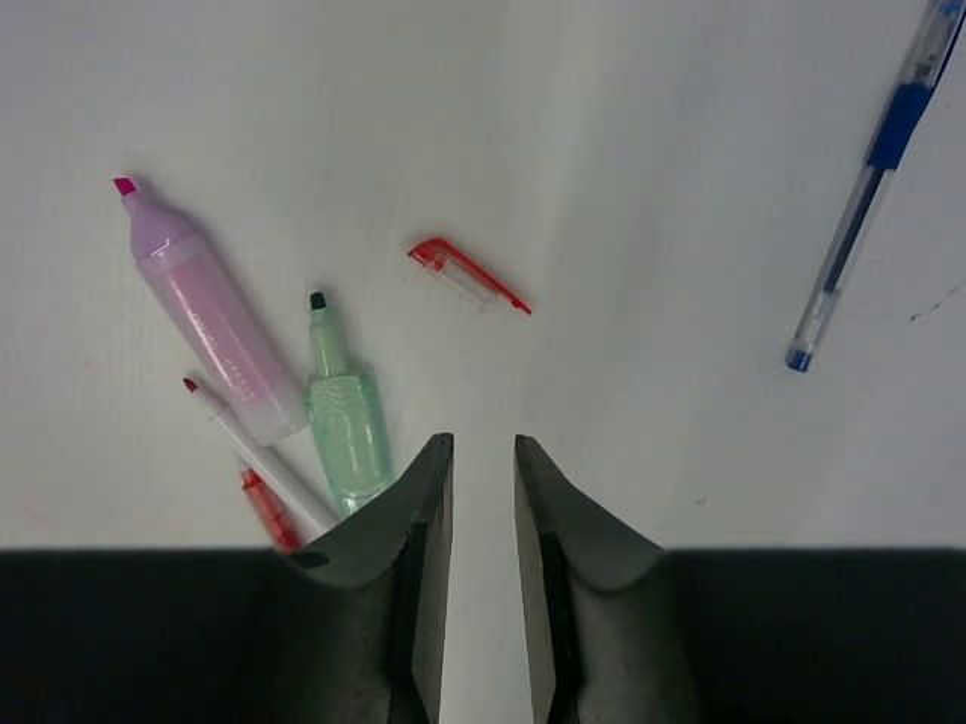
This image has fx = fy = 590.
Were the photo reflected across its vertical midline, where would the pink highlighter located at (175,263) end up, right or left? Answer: right
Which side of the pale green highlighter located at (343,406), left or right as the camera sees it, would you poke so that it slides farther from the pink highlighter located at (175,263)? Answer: left
